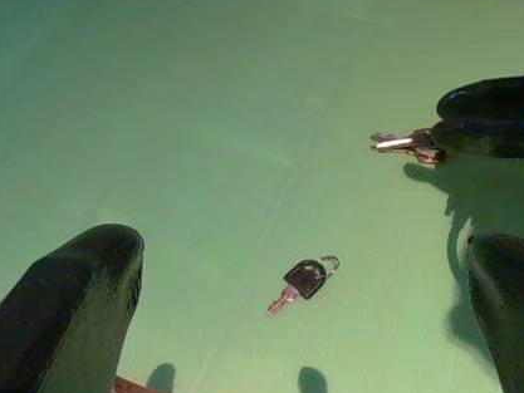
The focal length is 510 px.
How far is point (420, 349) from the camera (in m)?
0.275
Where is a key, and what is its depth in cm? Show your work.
Position in the image: (305, 276)
Endpoints: (269, 314), (320, 263)
Size in pixels = sqrt((320 - 269)**2 + (314 - 263)**2) = 72 px
Physical size ~ 4.3 cm
Depth = focal length * physical size / size in pixels = 510 * 4.3 / 72 = 30.5 cm
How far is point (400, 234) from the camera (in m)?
0.318
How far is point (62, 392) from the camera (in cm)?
6.5
